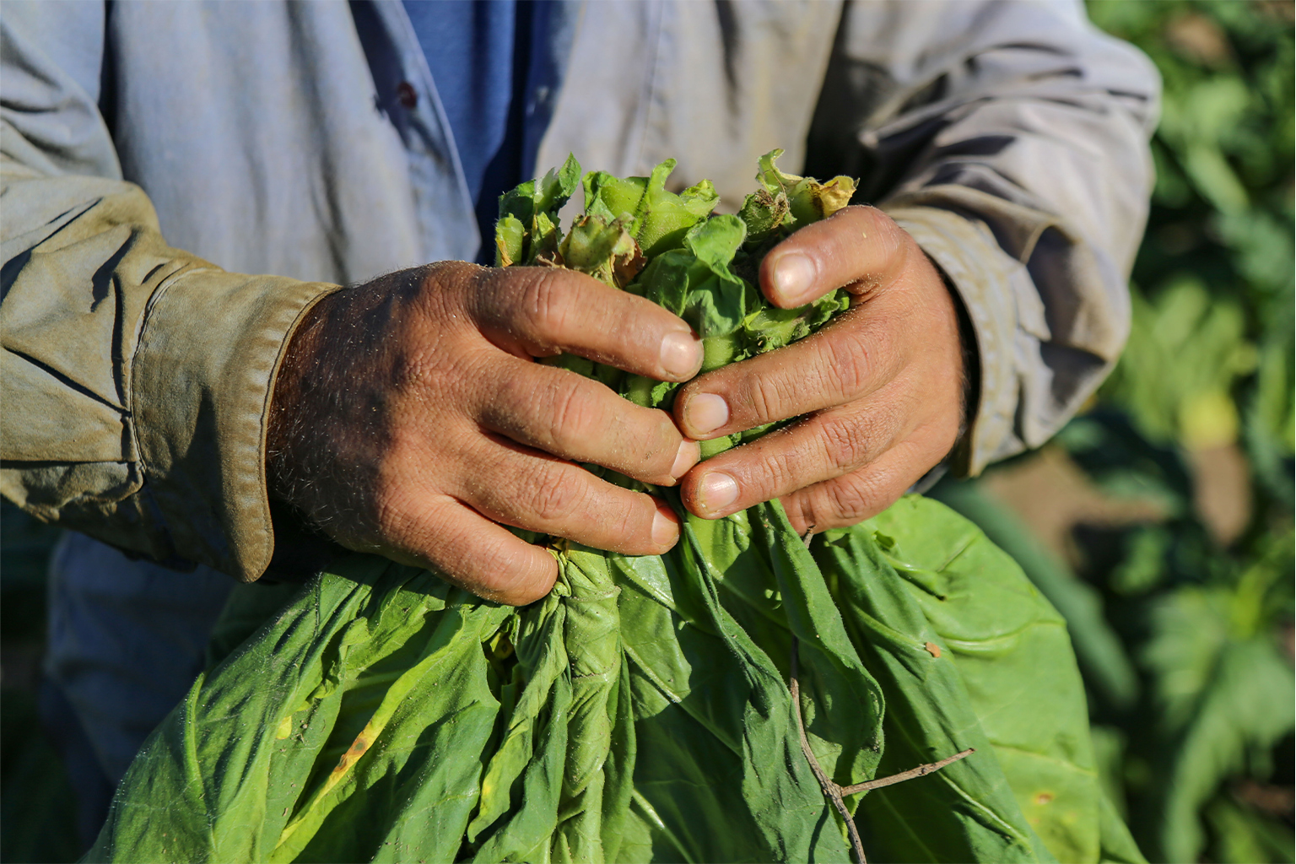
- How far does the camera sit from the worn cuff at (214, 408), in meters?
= 0.437
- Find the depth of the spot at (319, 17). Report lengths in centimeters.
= 51.8
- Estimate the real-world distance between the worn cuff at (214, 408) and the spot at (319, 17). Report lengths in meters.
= 0.200
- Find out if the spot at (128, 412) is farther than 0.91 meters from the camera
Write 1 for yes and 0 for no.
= 0
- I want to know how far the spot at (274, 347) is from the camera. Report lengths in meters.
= 0.435
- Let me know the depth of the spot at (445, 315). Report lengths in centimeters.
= 41.1
